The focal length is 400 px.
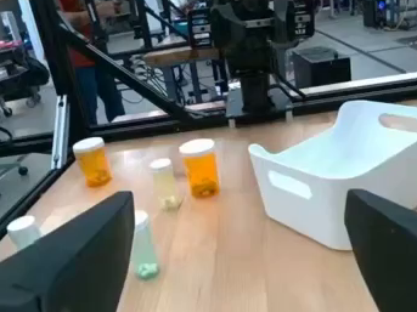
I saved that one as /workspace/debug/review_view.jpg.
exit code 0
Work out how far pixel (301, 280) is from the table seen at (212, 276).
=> 8.2 centimeters
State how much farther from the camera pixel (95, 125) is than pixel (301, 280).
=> 46.2 centimeters
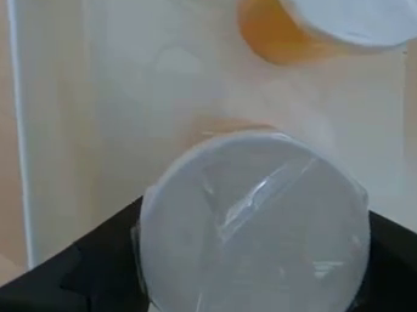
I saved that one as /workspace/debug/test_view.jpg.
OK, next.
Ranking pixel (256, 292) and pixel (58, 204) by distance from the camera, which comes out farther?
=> pixel (58, 204)
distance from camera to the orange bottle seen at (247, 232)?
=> 7.6 centimeters
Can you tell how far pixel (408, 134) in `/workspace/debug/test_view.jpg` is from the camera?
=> 16.2 centimeters
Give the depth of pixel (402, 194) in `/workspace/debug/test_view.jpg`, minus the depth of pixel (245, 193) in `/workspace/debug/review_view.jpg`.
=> -34.1 centimeters
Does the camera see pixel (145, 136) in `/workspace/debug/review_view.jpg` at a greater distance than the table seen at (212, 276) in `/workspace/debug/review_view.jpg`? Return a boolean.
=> true
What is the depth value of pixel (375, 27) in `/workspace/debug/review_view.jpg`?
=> 517.5 centimeters
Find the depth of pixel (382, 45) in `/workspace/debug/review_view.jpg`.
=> 442.3 centimeters
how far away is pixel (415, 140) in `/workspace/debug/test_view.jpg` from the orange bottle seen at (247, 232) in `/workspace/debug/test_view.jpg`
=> 12.0 centimeters
